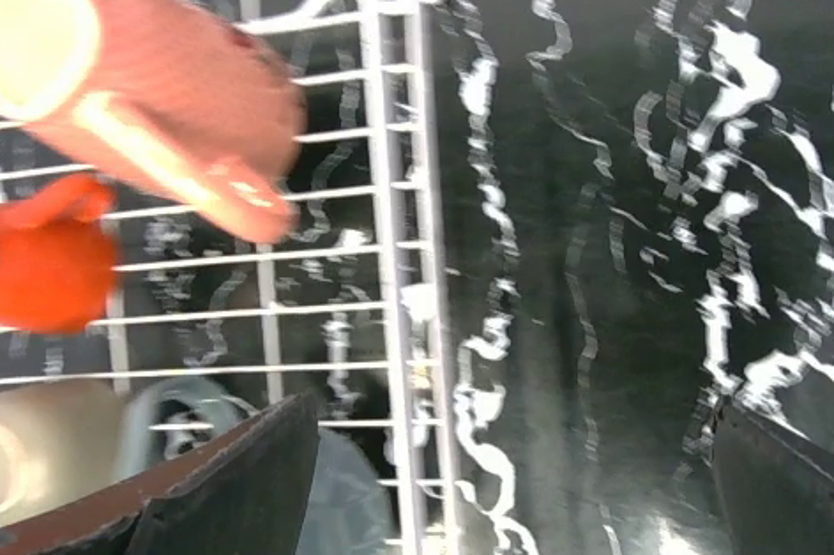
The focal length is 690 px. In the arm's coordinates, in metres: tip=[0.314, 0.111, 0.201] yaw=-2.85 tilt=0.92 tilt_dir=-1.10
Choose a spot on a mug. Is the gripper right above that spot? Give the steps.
Mug: pixel (147, 89)
Spot straight below the gripper: (606, 377)
Offset right in the image ≈ -0.140 m
Offset up in the image ≈ 0.105 m
Image right, in the arm's axes = (cos(yaw), sin(yaw)) = (cos(-2.85), sin(-2.85)) = (-0.958, -0.287)
Image up, in the arm's axes = (-sin(yaw), cos(yaw)) = (0.287, -0.958)
Move = offset right × image right + offset up × image up = -0.140 × (-0.958, -0.287) + 0.105 × (0.287, -0.958) = (0.164, -0.060) m
Target = tip + move = (0.314, 0.111) + (0.164, -0.060) = (0.478, 0.051) m
Length of the move = √(0.164² + (-0.060)²) = 0.175 m
Lined up (within 0.02 m)? 0.175 ≥ 0.02, so no
